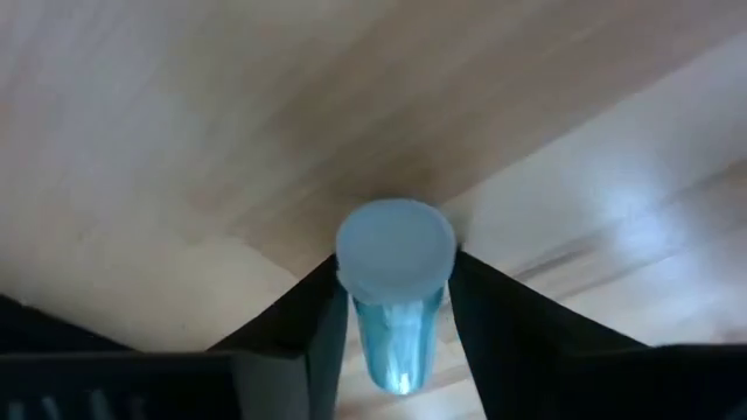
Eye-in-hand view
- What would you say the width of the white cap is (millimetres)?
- About 27 mm
